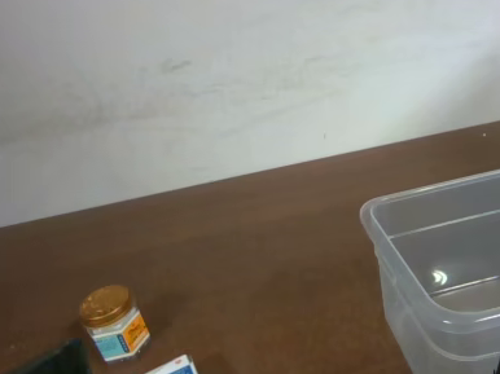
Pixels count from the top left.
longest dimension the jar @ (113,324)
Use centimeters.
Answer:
5.9
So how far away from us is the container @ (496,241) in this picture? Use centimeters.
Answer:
33.5
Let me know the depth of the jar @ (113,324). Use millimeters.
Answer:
314
